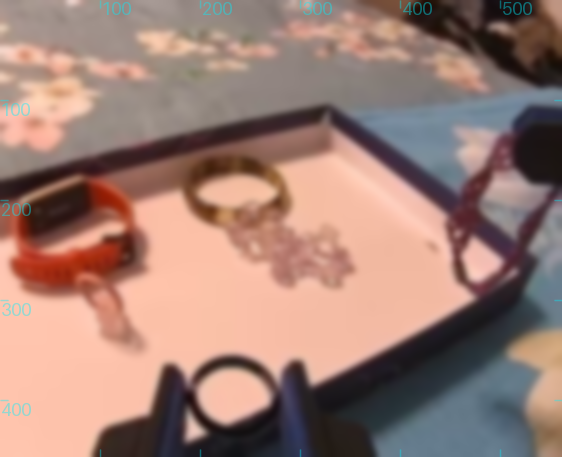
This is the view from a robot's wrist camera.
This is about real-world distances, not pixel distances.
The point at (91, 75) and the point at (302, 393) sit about 597 millimetres from each other.
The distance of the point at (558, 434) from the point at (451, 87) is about 623 millimetres.
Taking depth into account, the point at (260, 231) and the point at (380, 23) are 820 millimetres apart.
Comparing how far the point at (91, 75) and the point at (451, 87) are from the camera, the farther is the point at (451, 87).
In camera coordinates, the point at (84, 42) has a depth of 790 millimetres.
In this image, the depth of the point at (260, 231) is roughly 301 millimetres.
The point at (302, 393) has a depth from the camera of 109 millimetres.
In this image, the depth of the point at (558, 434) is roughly 210 millimetres.
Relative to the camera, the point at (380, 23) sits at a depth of 985 millimetres.
